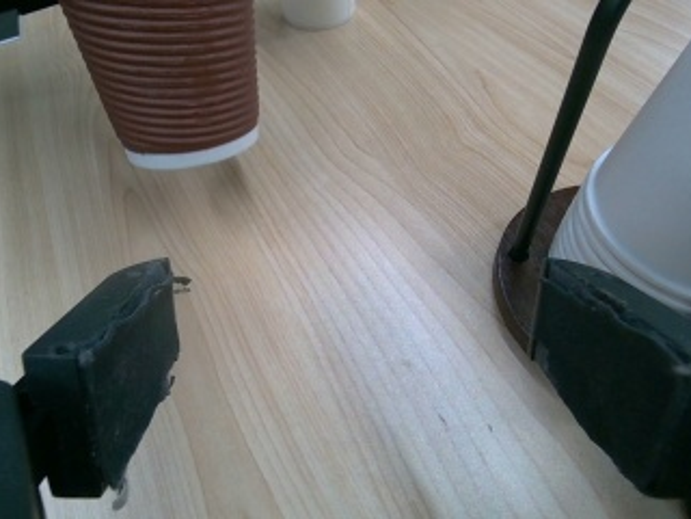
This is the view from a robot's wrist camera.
Distance from camera: which is greater, point (640, 308) or point (396, 273)?
Options: point (640, 308) | point (396, 273)

point (396, 273)

Could you estimate how far point (288, 217) is from the camera?
Options: 241mm | 83mm | 49mm | 142mm

241mm

Depth estimate for point (130, 55), please.
Options: 87mm | 163mm

163mm

Identify whichever of point (171, 94) and point (681, 85) lies farther from the camera.
Options: point (681, 85) | point (171, 94)

point (171, 94)

What's the depth to point (167, 232)?
Options: 239mm | 123mm | 466mm

239mm

Let me check the distance from point (681, 85) to point (130, 55).
Options: 58mm | 100mm | 171mm | 34mm

171mm

Distance between point (396, 273) and point (288, 217) please
Options: 64mm | 34mm

64mm

